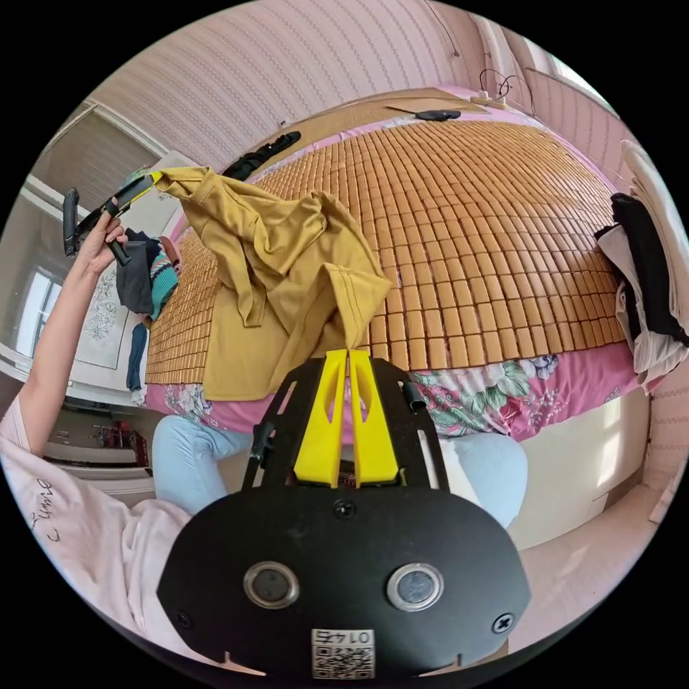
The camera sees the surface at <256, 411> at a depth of 32.3 cm.
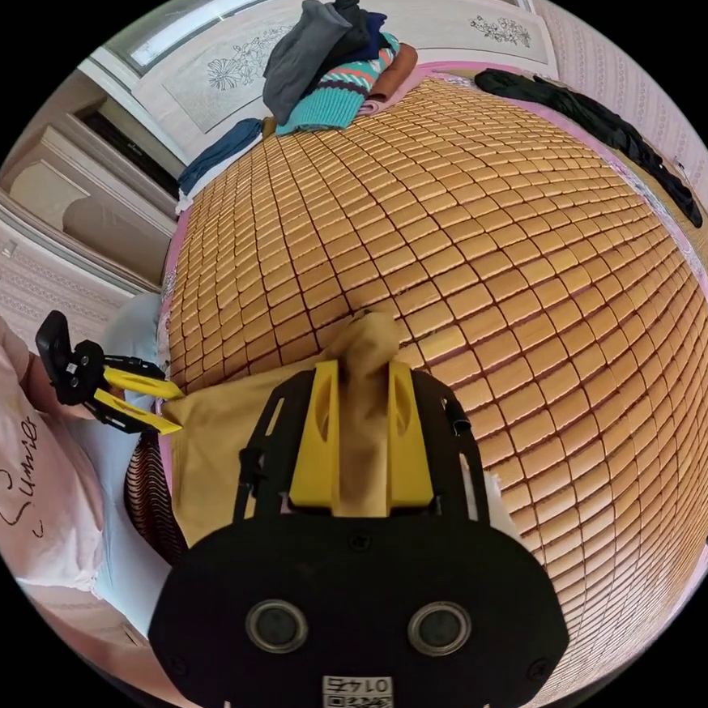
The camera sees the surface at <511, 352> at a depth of 15.2 cm.
